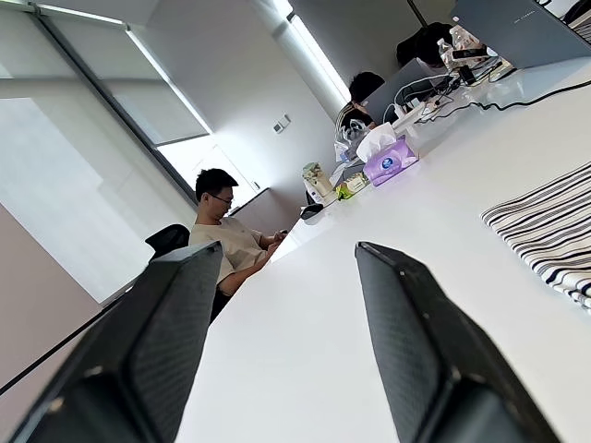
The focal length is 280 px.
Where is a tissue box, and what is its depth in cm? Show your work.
Location: (386, 163)
Endpoints: (381, 150), (396, 173)
Size in the image = √((396 − 381)² + (173 − 150)²) = 27 px
Actual size ≈ 7.1 cm
Distance from the camera = focal length × actual size / size in the image = 280 × 7.1 / 27 = 73.6 cm
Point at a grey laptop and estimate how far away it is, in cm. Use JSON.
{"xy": [518, 28], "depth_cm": 55.0}
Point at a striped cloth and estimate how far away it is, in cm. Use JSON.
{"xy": [545, 223], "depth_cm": 24.0}
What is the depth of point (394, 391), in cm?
7.1
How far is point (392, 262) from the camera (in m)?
0.075
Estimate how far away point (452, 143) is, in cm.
60.9
